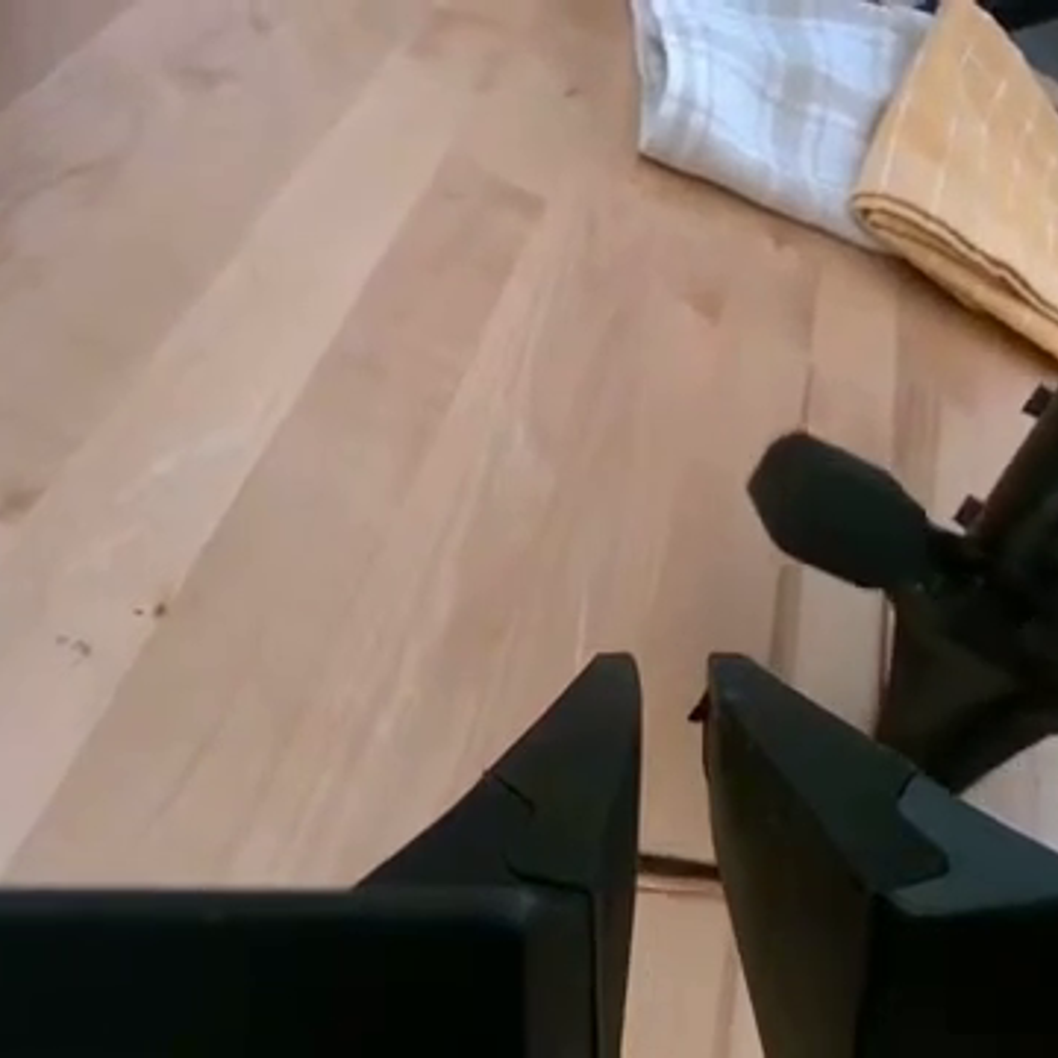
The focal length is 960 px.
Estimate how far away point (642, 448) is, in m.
0.381
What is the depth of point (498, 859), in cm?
6.1
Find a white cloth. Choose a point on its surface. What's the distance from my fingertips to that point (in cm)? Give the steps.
Where the fingertips would meet: pixel (668, 704), depth ≈ 11.0 cm
White cloth: pixel (765, 72), depth ≈ 51.7 cm
Ahead = object depth - fingertip depth = 51.7 - 11.0 = 40.7 cm
Right of the fingertips ≈ 9.1 cm
Down from the fingertips ≈ -27.4 cm
Total distance = sqrt(ahead^2 + right^2 + down^2) = sqrt(40.7^2 + 9.1^2 + (-27.4)^2) = 49.9 cm
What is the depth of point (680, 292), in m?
0.442
